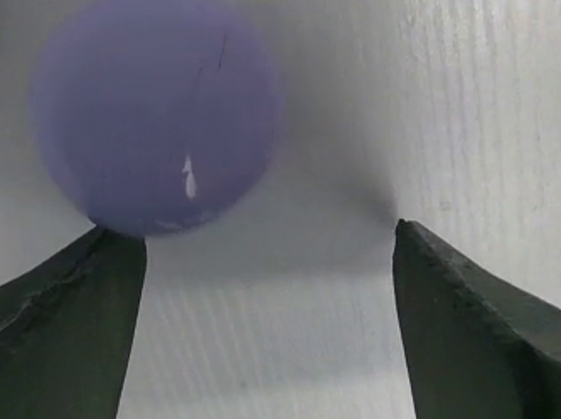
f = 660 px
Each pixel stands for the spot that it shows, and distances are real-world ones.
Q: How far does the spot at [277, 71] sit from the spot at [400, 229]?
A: 4.2 cm
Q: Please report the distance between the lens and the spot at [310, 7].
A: 13.5 cm
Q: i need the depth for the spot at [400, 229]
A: 14.1 cm
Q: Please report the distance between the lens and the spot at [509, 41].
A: 13.9 cm
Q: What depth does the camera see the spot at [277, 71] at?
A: 14.0 cm
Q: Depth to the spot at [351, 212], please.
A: 15.4 cm
